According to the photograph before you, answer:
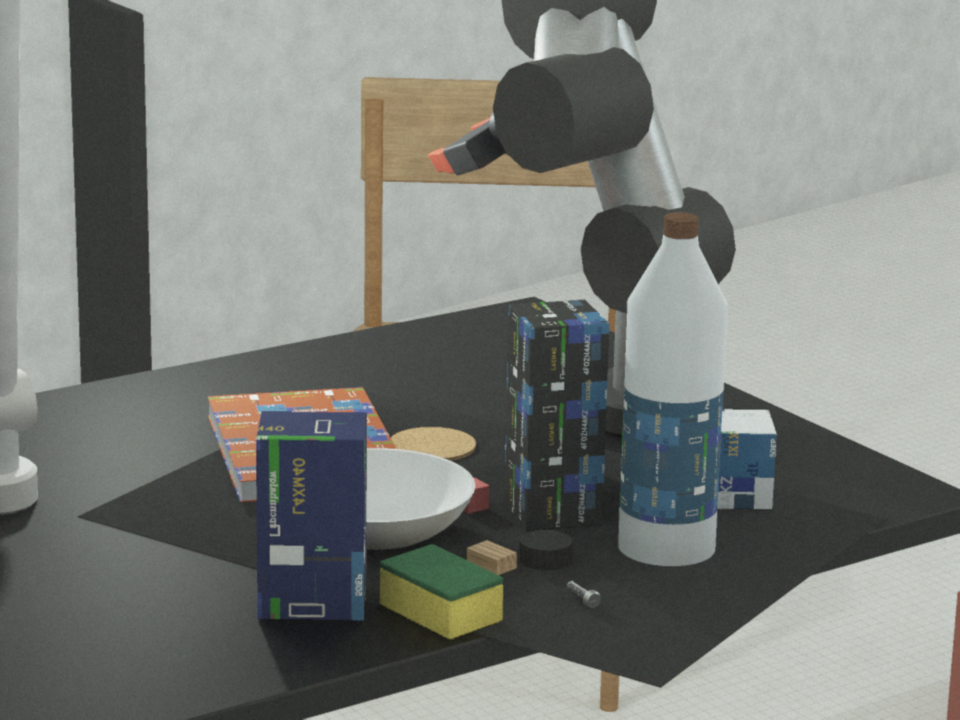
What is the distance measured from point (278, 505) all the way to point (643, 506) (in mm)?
346

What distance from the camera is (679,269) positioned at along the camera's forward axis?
228.0 centimetres

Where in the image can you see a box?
[311,515]

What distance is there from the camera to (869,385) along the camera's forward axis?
525.6 cm

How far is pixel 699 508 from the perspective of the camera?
2.340 meters

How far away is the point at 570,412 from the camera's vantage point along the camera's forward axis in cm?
239.1

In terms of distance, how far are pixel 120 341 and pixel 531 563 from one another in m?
2.306

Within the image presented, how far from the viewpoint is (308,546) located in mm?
2206

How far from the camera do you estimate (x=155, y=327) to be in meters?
5.143

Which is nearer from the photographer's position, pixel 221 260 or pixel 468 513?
pixel 468 513

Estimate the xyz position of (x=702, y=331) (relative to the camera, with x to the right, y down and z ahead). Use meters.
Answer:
(0.193, -0.025, 2.282)

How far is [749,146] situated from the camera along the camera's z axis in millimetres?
6242

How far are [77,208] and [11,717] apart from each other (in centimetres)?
261.7

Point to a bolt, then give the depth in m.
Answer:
(586, 595), 2.256 m

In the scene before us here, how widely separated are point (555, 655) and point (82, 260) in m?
2.586

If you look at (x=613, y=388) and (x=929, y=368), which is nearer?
(x=613, y=388)

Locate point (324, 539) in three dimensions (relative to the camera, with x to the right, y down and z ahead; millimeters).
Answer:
(-130, 150, 2204)

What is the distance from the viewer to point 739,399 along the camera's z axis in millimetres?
2768
